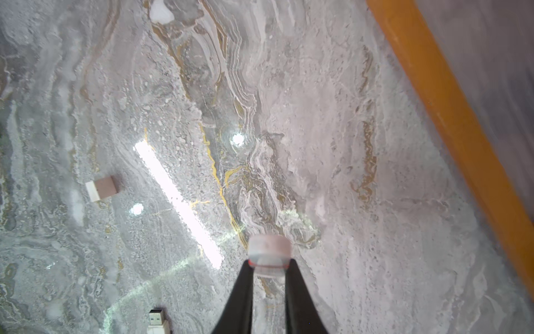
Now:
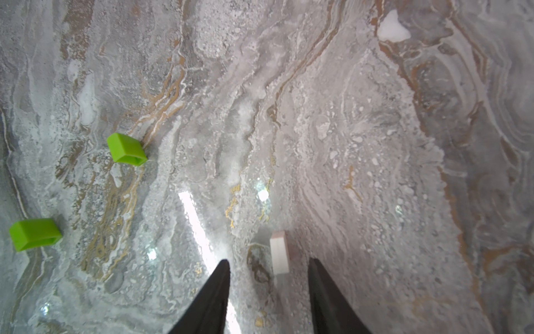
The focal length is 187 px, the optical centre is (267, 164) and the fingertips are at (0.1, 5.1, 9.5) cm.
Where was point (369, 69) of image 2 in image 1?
[148, 49]
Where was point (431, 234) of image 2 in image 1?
[197, 166]
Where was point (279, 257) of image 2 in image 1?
[92, 192]
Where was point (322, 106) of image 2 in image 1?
[119, 84]
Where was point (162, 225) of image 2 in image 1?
[29, 183]
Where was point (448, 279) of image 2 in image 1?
[207, 190]
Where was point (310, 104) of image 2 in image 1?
[110, 83]
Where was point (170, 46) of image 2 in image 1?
out of view
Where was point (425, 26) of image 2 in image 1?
[184, 8]
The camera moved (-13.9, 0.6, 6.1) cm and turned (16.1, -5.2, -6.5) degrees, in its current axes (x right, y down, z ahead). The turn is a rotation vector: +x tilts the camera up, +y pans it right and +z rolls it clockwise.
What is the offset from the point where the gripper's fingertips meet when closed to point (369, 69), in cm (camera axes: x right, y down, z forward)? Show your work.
Same point in image 1: (148, 49)
Lens distortion: small
With the camera's turn undone = (148, 49) rotated by (-16.1, 5.2, 6.5) degrees = (192, 106)
Shift in x = 192 - 369 = -177 px
Pixels from centre = 192 - 267 = -75 px
Depth = (focal length · move right - pixels from centre · move ahead) / shift = (187 · (-13.9) - (-75) · 6.1) / (-177) = (-2599.3 - (-457.5)) / (-177) = -2141.8 / (-177) = 12.1 cm
Right of the camera ≈ 6.6 cm
Down from the camera ≈ -5.7 cm
Offset = (right, down, depth) - fingertips = (6.6, -5.7, 12.1) - (0.1, 5.1, 9.5) = (6.5, -10.8, 2.6) cm
If I closed now, would that point be between the fingertips? no
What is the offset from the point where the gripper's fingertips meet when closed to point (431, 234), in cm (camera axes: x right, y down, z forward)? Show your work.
Same point in image 1: (197, 166)
Lens distortion: small
With the camera's turn undone = (197, 166) rotated by (-16.1, 5.2, 6.5) degrees = (211, 212)
Shift in x = 211 - 431 = -220 px
Pixels from centre = 211 - 267 = -56 px
Depth = (focal length · move right - pixels from centre · move ahead) / shift = (187 · (-13.9) - (-56) · 6.1) / (-220) = (-2599.3 - (-341.6)) / (-220) = -2257.7 / (-220) = 10.3 cm
Right of the camera ≈ 9.0 cm
Down from the camera ≈ 3.6 cm
Offset = (right, down, depth) - fingertips = (9.0, 3.6, 10.3) - (0.1, 5.1, 9.5) = (8.9, -1.5, 0.8) cm
If I closed now, would that point be between the fingertips? no
